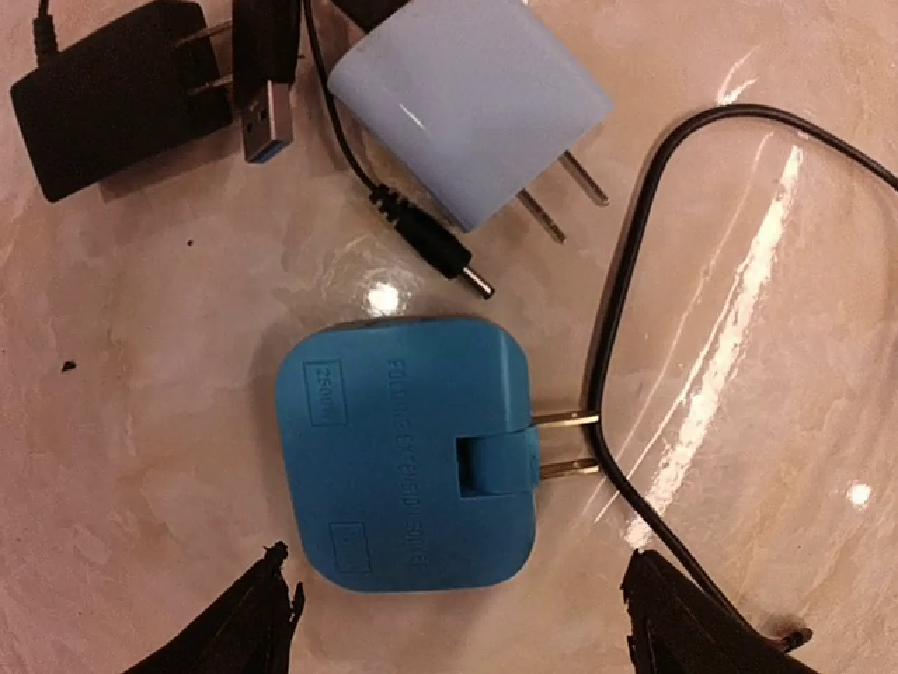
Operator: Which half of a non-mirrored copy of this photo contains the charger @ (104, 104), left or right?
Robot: left
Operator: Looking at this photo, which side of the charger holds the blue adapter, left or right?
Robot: right
